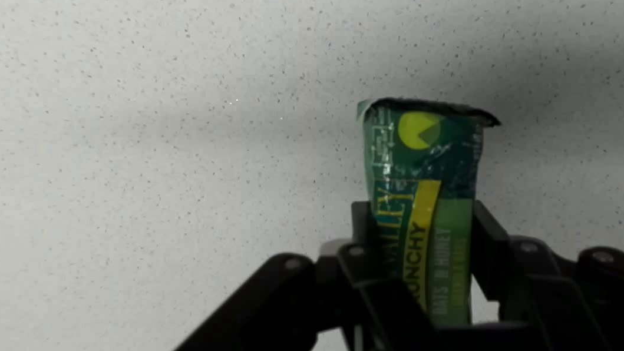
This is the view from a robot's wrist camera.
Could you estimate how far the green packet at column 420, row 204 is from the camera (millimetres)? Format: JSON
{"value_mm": 140}
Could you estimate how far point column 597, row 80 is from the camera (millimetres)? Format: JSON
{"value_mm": 337}
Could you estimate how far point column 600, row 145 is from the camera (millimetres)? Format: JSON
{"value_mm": 361}
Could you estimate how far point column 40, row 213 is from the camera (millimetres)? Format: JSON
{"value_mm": 473}
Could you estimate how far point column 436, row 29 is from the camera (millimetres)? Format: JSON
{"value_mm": 337}
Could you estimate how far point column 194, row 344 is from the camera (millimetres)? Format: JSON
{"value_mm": 91}
